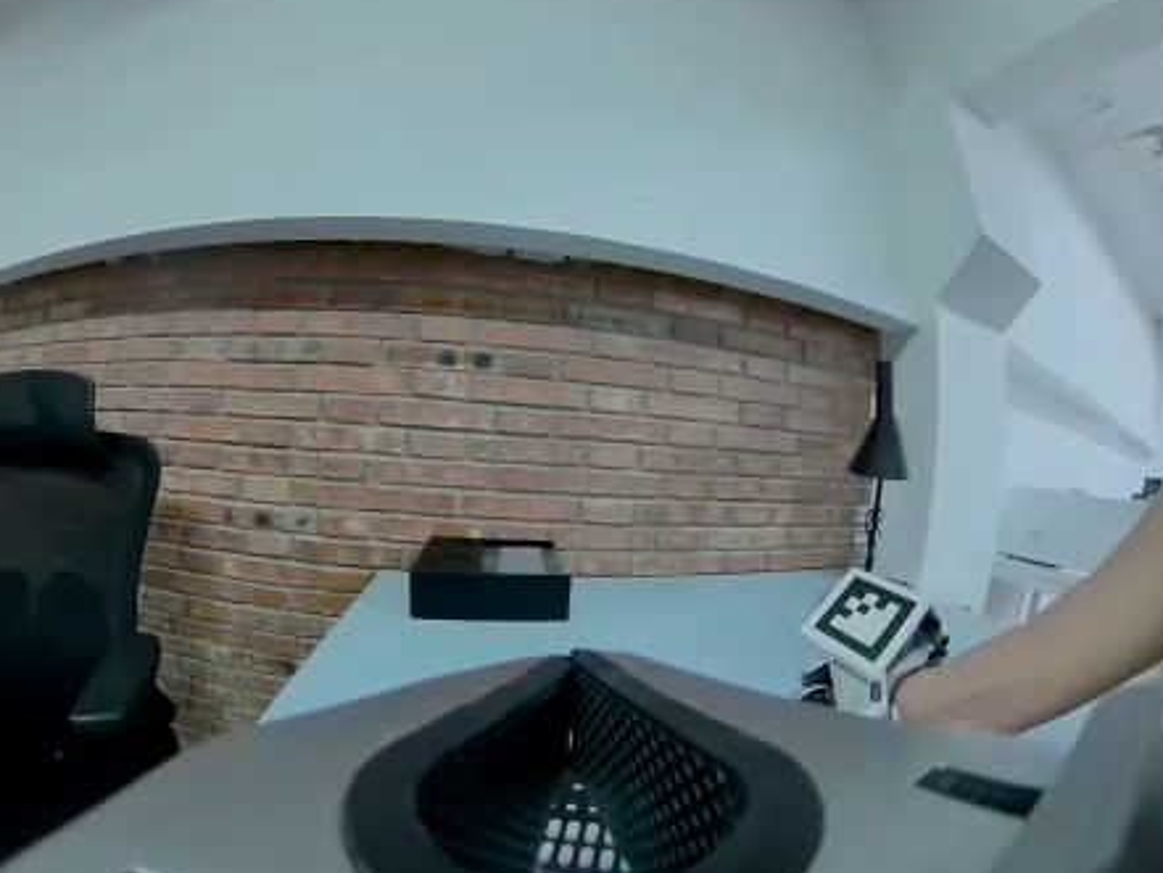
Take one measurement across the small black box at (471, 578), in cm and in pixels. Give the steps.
Actual size ≈ 23.9 cm
Opposite edges: (409, 576), (568, 583)
Size in pixels = sqrt((568 - 409)^2 + (583 - 576)^2) = 159 px
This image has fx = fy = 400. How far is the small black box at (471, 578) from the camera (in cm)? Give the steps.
Distance from the camera = focal length * actual size / size in pixels = 400 * 23.9 / 159 = 60.1 cm
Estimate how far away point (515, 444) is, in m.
0.782
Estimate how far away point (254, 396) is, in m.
0.680
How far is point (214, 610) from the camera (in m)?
0.678
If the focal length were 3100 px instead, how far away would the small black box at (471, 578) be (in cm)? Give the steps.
Distance from the camera = focal length * actual size / size in pixels = 3100 * 23.9 / 159 = 466.0 cm
